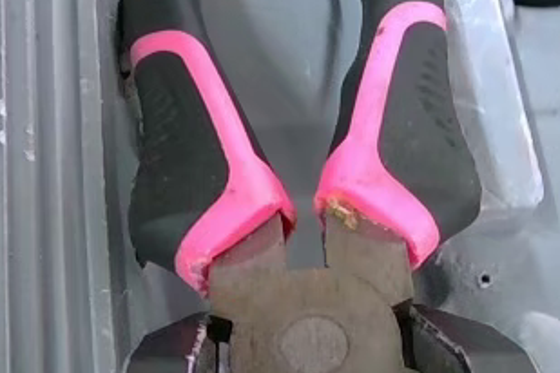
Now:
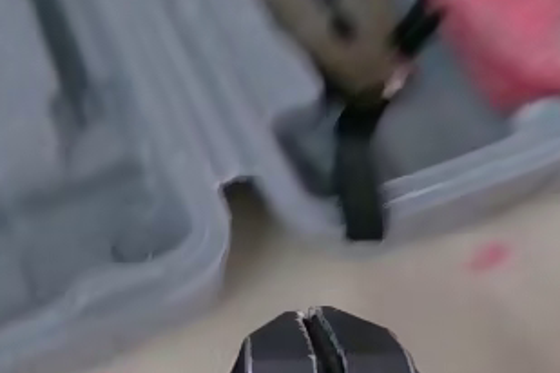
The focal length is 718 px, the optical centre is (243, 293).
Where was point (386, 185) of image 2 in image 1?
out of view
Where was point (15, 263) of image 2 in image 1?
out of view
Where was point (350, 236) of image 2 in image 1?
out of view
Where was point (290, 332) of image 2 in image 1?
on the gripper
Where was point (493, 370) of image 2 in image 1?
out of view
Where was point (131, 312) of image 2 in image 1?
out of view
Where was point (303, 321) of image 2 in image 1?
on the gripper
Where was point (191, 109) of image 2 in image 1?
out of view
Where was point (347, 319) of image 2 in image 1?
on the gripper
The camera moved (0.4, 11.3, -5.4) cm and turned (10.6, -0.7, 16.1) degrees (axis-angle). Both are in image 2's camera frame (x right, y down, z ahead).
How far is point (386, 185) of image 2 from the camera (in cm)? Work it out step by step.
Same point in image 1: out of view, so can't triangulate
Depth ≈ 12.8 cm
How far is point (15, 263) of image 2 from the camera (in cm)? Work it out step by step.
Same point in image 1: out of view, so can't triangulate
Depth ≈ 13.6 cm
